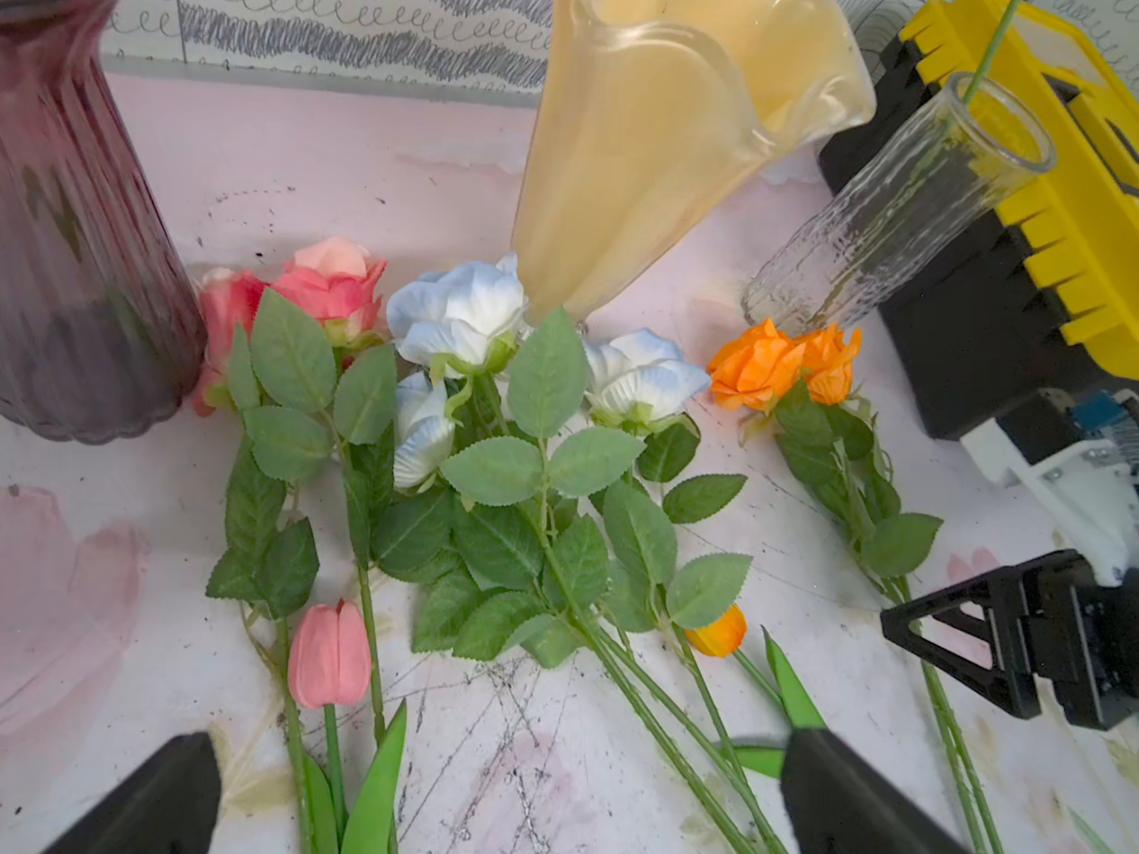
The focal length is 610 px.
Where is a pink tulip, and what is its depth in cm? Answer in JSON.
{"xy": [327, 653], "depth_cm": 27.0}
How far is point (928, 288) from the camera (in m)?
0.531
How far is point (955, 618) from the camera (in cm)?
36.5
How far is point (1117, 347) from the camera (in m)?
0.393
